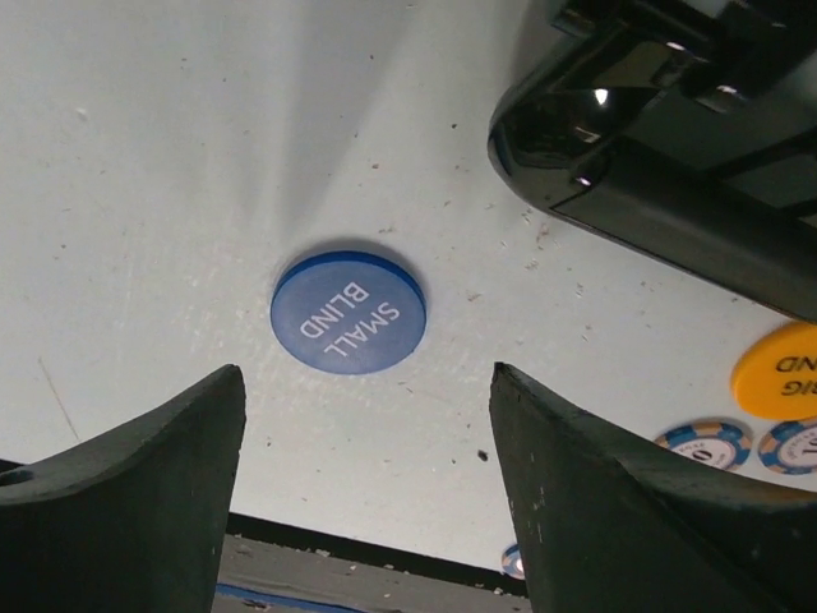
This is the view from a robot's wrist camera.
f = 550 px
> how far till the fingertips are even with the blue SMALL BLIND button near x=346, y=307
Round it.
Approx. 1 inch
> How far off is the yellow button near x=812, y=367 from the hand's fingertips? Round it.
Approx. 6 inches
